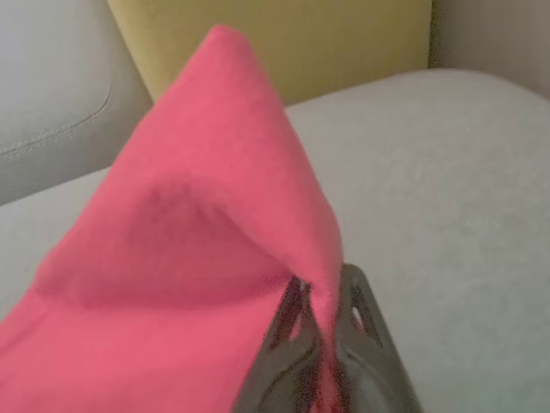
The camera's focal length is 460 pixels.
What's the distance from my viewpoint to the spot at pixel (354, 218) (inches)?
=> ~10.3in.
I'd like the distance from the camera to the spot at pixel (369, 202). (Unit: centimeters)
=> ~26.9cm.
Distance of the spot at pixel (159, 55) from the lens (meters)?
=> ~0.453m.
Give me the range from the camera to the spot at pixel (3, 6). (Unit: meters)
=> ~0.726m.
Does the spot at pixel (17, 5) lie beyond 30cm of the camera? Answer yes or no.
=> Yes.
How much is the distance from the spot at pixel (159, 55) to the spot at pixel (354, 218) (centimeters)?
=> ~28.6cm.
